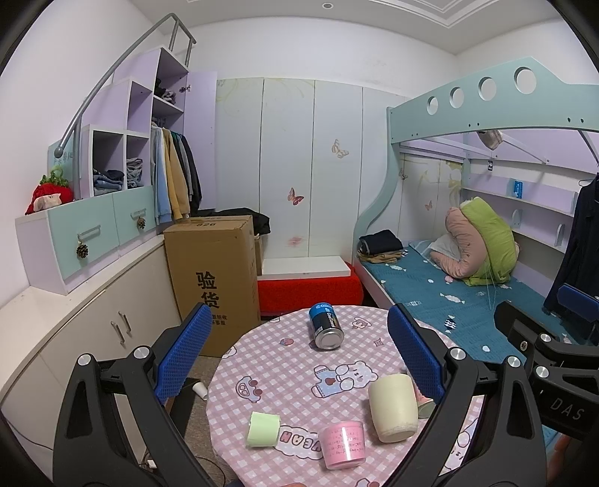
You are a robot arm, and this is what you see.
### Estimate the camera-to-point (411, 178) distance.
roughly 1.77 m

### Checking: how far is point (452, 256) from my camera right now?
roughly 1.42 m

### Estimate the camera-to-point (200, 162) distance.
roughly 1.51 m

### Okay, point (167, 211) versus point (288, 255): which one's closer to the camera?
point (167, 211)

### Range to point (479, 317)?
roughly 0.89 m

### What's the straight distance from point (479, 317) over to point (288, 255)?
roughly 1.46 m

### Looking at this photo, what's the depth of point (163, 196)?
roughly 1.09 m

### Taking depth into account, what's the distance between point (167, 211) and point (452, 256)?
roughly 1.90 m

